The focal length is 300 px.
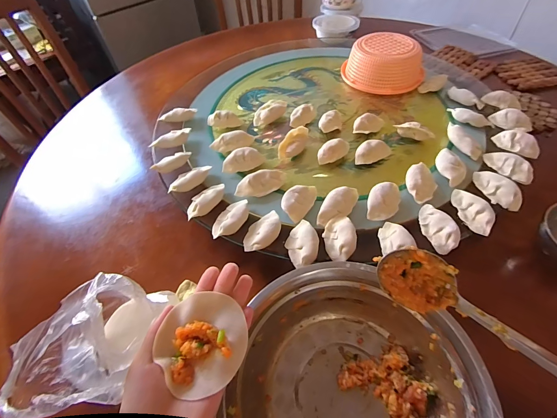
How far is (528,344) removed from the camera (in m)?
0.17

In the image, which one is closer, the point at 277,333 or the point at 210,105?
the point at 277,333

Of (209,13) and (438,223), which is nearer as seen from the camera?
(438,223)

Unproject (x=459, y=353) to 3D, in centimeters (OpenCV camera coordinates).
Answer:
(17.9, 14.2, 29.4)

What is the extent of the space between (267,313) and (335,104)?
0.44 meters

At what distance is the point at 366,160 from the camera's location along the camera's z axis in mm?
479

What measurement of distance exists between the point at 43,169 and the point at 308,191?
59.0cm

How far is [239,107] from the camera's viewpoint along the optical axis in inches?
24.42

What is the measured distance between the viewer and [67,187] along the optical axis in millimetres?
738

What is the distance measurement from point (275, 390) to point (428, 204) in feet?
1.02

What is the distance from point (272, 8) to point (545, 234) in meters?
1.44

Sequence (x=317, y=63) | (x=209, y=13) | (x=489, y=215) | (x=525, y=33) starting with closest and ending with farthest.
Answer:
(x=489, y=215)
(x=317, y=63)
(x=525, y=33)
(x=209, y=13)

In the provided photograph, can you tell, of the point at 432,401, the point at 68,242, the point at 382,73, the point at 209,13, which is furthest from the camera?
the point at 209,13

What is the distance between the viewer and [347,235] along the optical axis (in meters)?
0.38

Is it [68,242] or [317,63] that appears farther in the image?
[317,63]

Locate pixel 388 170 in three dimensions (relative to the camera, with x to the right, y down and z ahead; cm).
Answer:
(17.6, -6.2, 47.9)

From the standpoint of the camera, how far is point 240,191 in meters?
0.46

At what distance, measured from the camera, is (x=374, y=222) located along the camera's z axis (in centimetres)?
41.0

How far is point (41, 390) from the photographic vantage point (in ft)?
1.03

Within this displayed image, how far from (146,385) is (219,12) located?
1.55 m

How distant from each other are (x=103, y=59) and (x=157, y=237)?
174.1cm

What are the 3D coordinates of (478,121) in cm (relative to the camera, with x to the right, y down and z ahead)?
(35.8, -15.7, 53.5)

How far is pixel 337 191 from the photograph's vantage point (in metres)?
0.43
